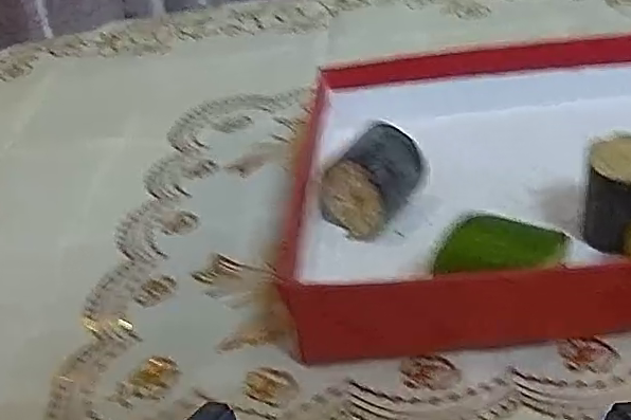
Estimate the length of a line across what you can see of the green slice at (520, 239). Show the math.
Real span: about 4.2 cm
Edges: (441, 245), (567, 236)
Apparent span = sqrt((567 - 441)^2 + (245 - 236)^2) = 126 px
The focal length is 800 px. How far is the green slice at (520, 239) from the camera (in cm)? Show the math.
Depth = focal length * real span / apparent span = 800 * 4.2 / 126 = 26.7 cm
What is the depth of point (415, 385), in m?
0.251
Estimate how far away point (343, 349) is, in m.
0.259
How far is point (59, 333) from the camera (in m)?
0.290
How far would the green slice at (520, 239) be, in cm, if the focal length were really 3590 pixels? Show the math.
Depth = focal length * real span / apparent span = 3590 * 4.2 / 126 = 119.7 cm
